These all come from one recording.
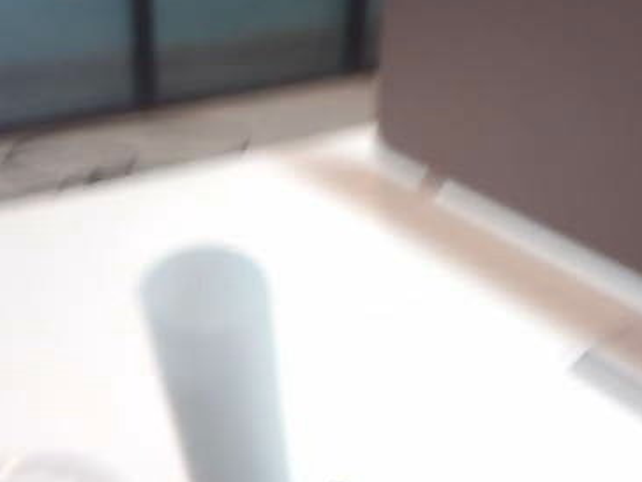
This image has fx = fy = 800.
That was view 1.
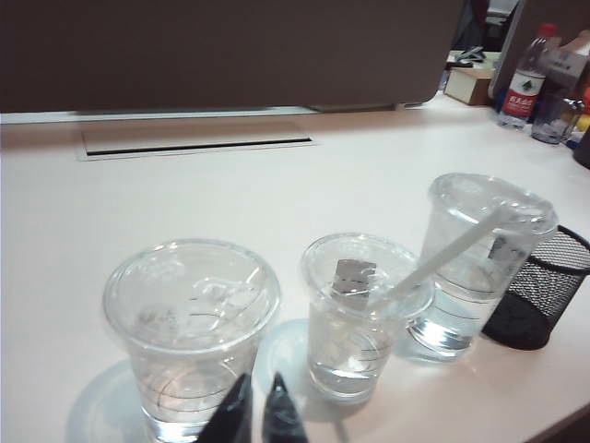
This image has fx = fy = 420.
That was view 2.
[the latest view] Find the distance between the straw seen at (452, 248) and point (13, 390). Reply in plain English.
The vector from the straw seen at (452, 248) to point (13, 390) has a length of 33.5 cm.
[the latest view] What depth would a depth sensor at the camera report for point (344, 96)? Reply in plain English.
The depth of point (344, 96) is 93.4 cm.
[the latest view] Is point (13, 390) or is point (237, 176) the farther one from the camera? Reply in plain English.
Comparing how far point (13, 390) and point (237, 176) are from the camera, the farther is point (237, 176).
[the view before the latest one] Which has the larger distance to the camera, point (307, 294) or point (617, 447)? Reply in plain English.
Of point (307, 294) and point (617, 447), the more distant from the viewpoint is point (307, 294).
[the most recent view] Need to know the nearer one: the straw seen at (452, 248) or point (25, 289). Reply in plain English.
Comparing the straw seen at (452, 248) and point (25, 289), the smaller distance from the camera belongs to the straw seen at (452, 248).
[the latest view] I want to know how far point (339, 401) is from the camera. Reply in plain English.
Measured from the camera, point (339, 401) is 32.8 cm away.
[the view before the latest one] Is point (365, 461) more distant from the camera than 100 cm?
nope
